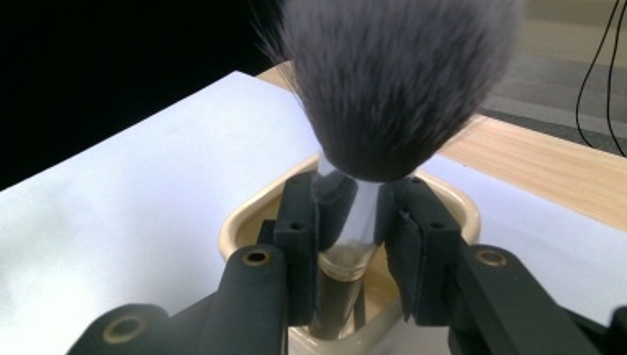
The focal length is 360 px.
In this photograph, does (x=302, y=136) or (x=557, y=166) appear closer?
(x=557, y=166)

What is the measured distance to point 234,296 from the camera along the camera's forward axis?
2.32 inches

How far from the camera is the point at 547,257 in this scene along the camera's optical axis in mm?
219

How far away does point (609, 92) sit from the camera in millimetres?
1129

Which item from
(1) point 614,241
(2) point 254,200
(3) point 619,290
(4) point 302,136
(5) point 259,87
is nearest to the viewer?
(2) point 254,200

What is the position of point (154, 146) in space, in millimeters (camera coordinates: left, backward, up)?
(193, -436, 38)

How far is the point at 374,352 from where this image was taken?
83 millimetres

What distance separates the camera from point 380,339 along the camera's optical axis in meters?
0.082

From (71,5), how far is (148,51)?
0.172 m

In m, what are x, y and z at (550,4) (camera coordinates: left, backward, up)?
(-0.748, -1.099, 0.547)

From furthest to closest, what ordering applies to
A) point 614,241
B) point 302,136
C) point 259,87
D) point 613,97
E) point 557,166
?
point 613,97
point 259,87
point 302,136
point 557,166
point 614,241

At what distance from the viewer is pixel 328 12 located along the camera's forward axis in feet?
0.205

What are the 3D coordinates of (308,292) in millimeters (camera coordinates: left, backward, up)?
(1, -80, -26)

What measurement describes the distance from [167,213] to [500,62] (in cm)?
32.3

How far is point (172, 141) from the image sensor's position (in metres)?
0.435

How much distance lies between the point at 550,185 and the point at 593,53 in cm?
112.8

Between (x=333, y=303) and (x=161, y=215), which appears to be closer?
(x=333, y=303)

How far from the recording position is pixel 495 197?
26.3cm

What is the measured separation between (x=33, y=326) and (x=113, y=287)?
60 millimetres

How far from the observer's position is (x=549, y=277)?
0.209 metres

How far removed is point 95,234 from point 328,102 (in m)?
0.340

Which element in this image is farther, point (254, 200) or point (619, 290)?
point (619, 290)

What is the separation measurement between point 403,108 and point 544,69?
4.766 ft
